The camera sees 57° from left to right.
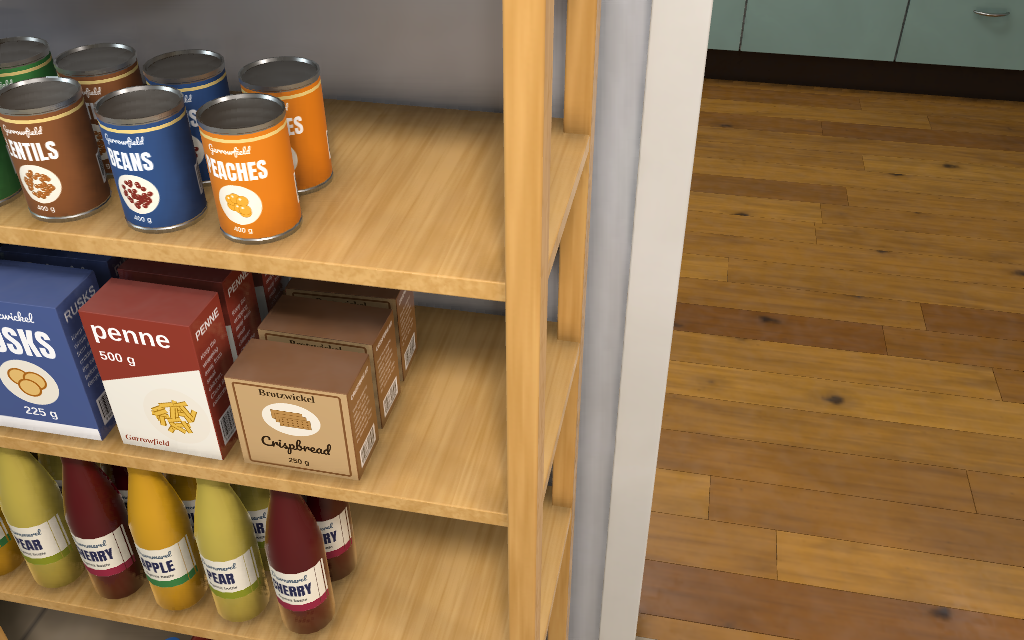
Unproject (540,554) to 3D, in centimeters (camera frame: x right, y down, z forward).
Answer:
(3.0, 25.0, 100.5)

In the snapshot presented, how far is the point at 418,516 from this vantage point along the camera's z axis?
133.6 centimetres

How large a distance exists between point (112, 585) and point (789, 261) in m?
1.995

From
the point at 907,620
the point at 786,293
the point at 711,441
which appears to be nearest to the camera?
the point at 907,620

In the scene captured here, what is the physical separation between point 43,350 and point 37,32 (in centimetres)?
41.2

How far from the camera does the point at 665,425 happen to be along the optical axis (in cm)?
209.9

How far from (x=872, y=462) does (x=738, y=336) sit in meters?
0.486

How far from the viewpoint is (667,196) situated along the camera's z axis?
41.74 inches

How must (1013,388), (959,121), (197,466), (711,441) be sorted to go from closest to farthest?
(197,466)
(711,441)
(1013,388)
(959,121)

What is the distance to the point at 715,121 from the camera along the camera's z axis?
338.6 cm

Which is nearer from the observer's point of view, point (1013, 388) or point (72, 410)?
point (72, 410)

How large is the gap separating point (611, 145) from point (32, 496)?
2.669 ft

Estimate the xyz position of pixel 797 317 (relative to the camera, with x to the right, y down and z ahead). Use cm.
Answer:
(73.6, -0.6, 242.5)

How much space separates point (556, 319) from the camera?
3.964ft

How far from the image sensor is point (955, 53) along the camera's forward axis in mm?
3376

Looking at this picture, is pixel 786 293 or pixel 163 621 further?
pixel 786 293

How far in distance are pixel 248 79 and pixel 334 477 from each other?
1.341 feet

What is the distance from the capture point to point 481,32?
1.005 metres

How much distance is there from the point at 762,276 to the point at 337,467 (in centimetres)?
184.3

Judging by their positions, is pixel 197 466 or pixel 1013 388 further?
pixel 1013 388

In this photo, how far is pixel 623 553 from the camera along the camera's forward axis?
1.426 meters

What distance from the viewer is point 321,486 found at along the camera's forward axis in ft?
3.205

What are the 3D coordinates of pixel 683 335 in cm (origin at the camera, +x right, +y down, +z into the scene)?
(43.1, 3.9, 236.5)
